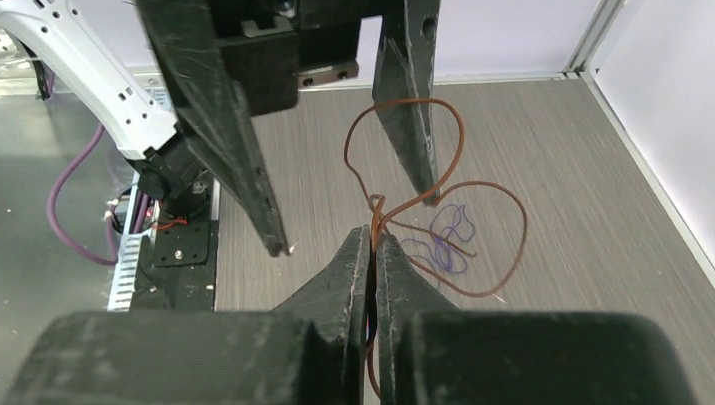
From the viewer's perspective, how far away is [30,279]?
0.58 meters

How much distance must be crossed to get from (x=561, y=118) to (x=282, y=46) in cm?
72.5

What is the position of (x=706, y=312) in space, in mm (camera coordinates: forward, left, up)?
(580, -492, -155)

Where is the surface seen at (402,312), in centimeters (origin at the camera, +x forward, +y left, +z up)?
(8.0, -0.8, -2.0)

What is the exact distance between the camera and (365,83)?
81.1 cm

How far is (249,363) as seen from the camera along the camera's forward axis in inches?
1.29

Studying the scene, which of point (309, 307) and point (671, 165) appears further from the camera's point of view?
point (671, 165)

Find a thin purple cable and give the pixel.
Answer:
(441, 253)

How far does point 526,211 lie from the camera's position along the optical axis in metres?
0.66

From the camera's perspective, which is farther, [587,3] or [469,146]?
[587,3]

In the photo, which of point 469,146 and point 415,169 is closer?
point 415,169

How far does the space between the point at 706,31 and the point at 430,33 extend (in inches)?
26.37

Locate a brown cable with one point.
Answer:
[526,225]

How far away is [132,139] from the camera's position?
49.3 cm

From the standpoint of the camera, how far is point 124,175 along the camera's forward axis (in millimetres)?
674

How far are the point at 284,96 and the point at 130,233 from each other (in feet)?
1.62

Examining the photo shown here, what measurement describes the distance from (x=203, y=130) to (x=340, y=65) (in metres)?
0.08

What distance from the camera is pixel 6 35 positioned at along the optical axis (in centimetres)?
71.1

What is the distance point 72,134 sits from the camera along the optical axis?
0.71m
